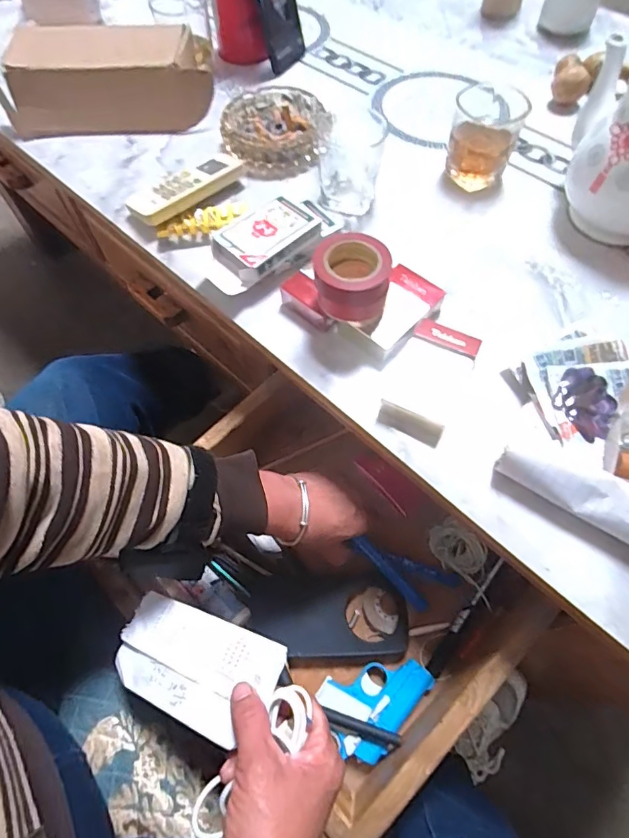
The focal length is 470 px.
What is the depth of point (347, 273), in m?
0.383
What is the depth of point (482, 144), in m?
0.499
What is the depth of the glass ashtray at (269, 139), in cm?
56.7
